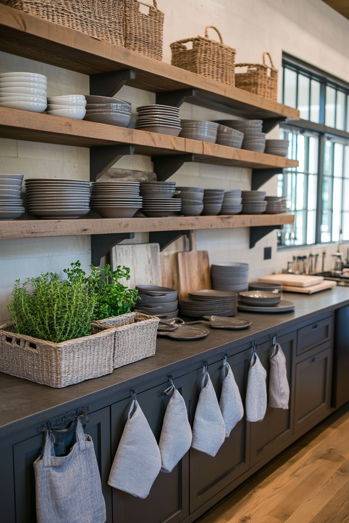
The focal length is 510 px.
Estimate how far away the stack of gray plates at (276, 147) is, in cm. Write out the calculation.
Edge pixels: (264, 147), (288, 147)
True size ≈ 15.4 cm
Size in pixels = 288 - 264 = 24 px
Distance = focal length · true size / size in pixels = 510 · 15.4 / 24 = 327.2 cm
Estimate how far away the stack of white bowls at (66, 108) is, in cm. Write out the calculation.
Edge pixels: (46, 107), (86, 111)
True size ≈ 15.4 cm
Size in pixels = √((86 - 46)² + (111 - 107)²) = 40 px
Distance = focal length · true size / size in pixels = 510 · 15.4 / 40 = 196.3 cm
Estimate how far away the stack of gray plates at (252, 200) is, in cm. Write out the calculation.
Edge pixels: (241, 202), (266, 202)
True size ≈ 16.1 cm
Size in pixels = 266 - 241 = 25 px
Distance = focal length · true size / size in pixels = 510 · 16.1 / 25 = 328.4 cm
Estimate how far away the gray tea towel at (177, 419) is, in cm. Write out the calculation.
Edge pixels: (171, 376), (161, 471)
True size ≈ 36.6 cm
Size in pixels = √((171 - 161)² + (471 - 376)²) = 96 px
Distance = focal length · true size / size in pixels = 510 · 36.6 / 96 = 194.4 cm
